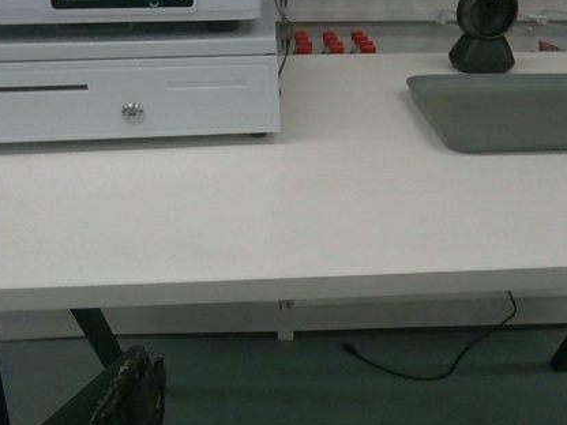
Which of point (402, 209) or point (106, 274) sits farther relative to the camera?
point (402, 209)

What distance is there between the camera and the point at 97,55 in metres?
0.560

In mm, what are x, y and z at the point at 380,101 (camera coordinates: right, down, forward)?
(132, -152, 747)

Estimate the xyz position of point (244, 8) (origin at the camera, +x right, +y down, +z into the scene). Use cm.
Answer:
(-3.8, -20.0, 55.0)

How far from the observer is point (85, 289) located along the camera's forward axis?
0.388 meters

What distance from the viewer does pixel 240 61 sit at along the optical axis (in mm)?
566

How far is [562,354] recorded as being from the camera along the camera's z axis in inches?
48.97

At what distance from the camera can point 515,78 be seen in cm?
77.5

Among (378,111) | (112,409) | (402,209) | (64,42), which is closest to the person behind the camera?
(112,409)

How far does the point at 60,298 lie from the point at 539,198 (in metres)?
0.400

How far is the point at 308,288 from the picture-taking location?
386mm

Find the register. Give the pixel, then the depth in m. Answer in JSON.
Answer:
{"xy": [79, 32], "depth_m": 0.581}

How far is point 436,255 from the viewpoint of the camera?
40.2 centimetres

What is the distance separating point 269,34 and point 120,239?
0.270m

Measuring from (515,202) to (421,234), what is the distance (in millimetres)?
108

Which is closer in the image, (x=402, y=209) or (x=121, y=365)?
(x=121, y=365)

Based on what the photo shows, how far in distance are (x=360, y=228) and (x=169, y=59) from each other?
269 mm

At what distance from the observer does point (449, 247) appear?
411mm
